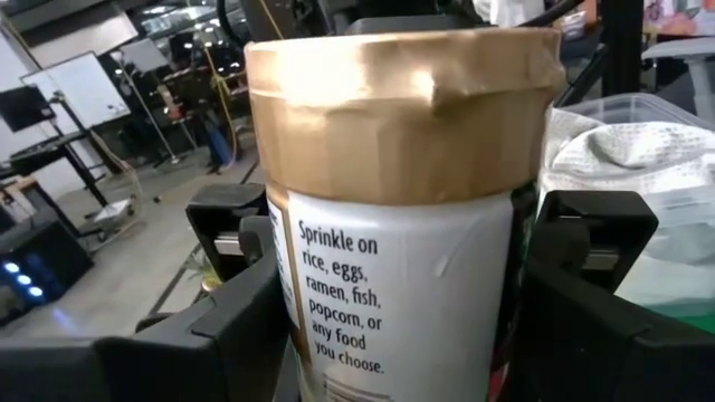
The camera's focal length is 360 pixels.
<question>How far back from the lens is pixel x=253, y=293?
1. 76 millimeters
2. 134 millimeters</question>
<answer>1</answer>
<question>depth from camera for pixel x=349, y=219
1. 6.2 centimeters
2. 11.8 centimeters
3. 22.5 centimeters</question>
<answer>1</answer>
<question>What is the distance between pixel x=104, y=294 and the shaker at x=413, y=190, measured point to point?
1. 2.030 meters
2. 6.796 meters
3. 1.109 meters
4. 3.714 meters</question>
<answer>4</answer>
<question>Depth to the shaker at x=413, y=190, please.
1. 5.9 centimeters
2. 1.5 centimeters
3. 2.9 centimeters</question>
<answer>1</answer>
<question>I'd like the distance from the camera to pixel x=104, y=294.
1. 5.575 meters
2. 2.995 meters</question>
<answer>2</answer>
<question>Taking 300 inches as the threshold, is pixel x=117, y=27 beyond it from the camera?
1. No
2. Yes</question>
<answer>1</answer>
